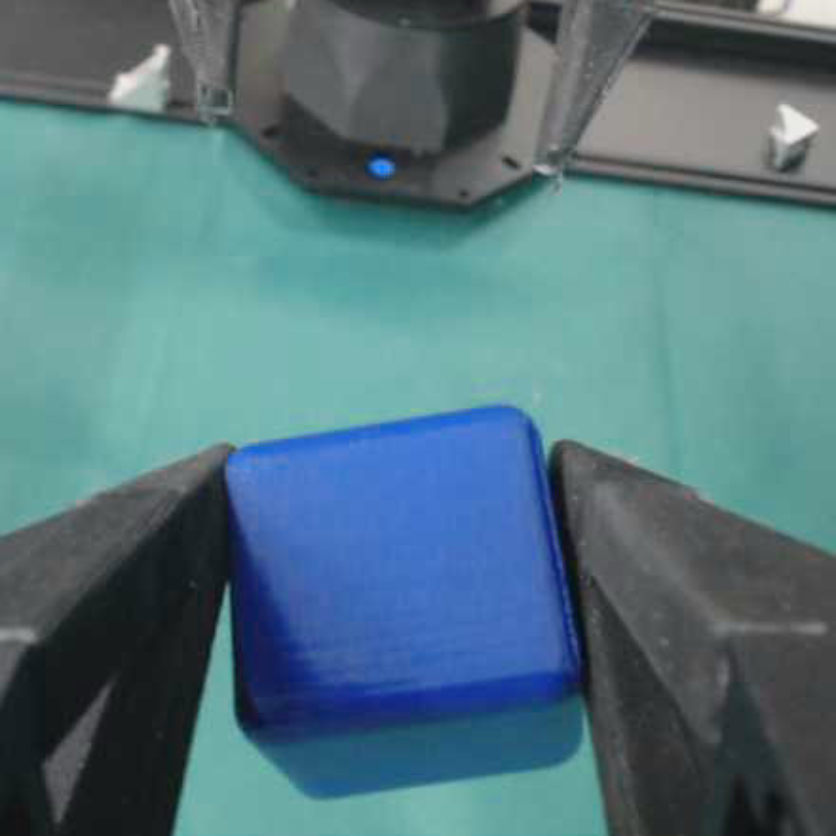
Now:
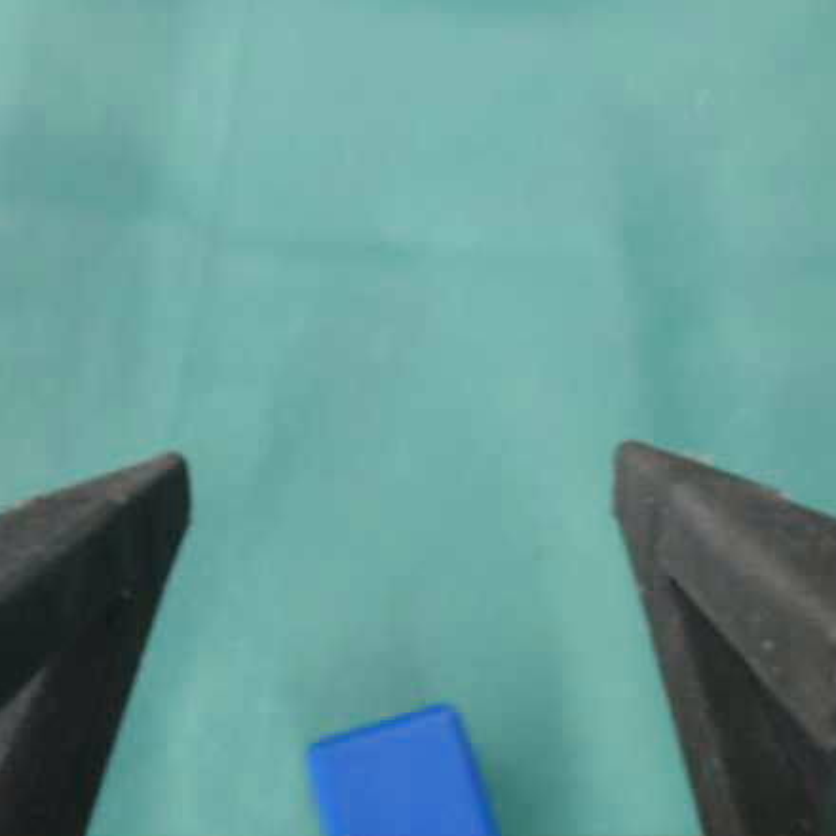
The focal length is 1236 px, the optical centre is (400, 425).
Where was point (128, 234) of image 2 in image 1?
[65, 474]
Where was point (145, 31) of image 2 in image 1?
[91, 313]
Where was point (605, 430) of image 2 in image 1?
hidden
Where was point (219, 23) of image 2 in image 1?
[152, 310]
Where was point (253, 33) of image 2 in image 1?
[180, 319]
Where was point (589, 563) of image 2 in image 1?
hidden
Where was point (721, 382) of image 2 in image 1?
hidden
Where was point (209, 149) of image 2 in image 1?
[138, 409]
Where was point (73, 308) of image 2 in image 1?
[14, 533]
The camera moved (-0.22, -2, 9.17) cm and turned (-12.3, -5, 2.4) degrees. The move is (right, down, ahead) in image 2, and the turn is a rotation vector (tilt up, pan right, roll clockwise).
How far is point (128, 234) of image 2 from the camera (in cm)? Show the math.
In image 1: (65, 474)
Lens distortion: small
Without the rotation = (65, 474) rotated by (12.3, 5, -2.4) degrees = (172, 220)
Parallax in x = 172 - 128 = 44 px
Pixels from centre = 172 - 400 = -228 px
Depth = (focal length · move right - pixels from centre · move ahead) / parallax = (1236 · (-0.22) - (-228) · 9.17) / 44 = (-271.92 - (-2090.76)) / 44 = 1818.84 / 44 = 41.3 cm
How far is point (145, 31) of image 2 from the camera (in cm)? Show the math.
In image 1: (91, 313)
Lens distortion: small
Without the rotation = (91, 313) rotated by (12.3, 5, -2.4) degrees = (183, 52)
Parallax in x = 183 - 145 = 38 px
Pixels from centre = 183 - 400 = -217 px
Depth = (focal length · move right - pixels from centre · move ahead) / parallax = (1236 · (-0.22) - (-217) · 9.17) / 38 = (-271.92 - (-1989.89)) / 38 = 1717.97 / 38 = 45.2 cm
